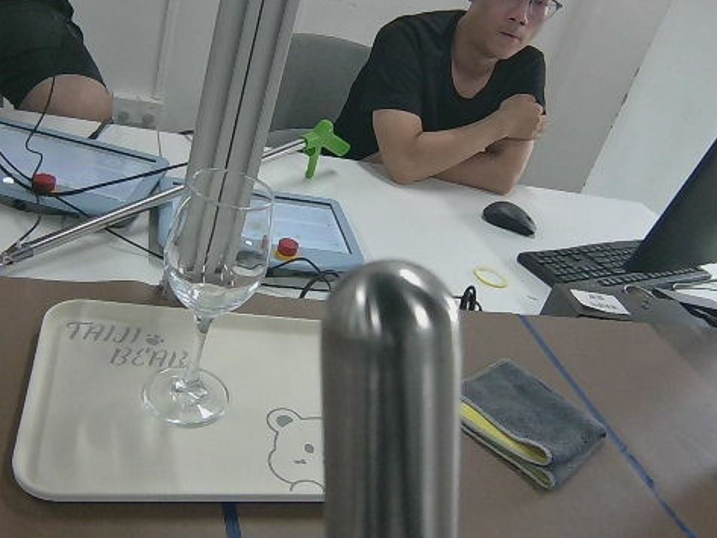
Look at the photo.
* **range offset pixel (608,387) behind pixel (129,397):** 0.22 m
* **real distance pixel (2,47) to pixel (608,387):** 1.26 m
* **pixel (511,211) depth (from camera):** 1.40 m
* **pixel (475,115) to pixel (129,397) dist:** 1.15 m
* **distance between pixel (390,203) and pixel (422,128):** 0.21 m
* **sensor-to-pixel (475,115) distance:** 1.53 m
* **pixel (422,128) distance to camera:** 1.45 m
